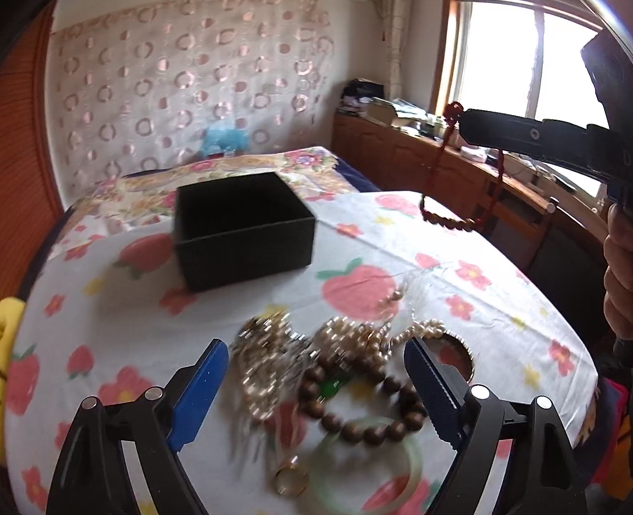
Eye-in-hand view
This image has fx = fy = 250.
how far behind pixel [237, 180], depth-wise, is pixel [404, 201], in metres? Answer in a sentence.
Pixel [404, 201] is 0.135 m farther back.
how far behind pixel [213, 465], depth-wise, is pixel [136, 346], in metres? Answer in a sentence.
Pixel [136, 346] is 0.054 m farther back.
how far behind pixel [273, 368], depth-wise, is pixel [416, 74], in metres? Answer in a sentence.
Pixel [416, 74] is 1.412 m farther back.
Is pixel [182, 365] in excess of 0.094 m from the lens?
Yes.
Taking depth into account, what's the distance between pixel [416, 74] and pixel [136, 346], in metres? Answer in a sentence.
The distance is about 2.341 m.
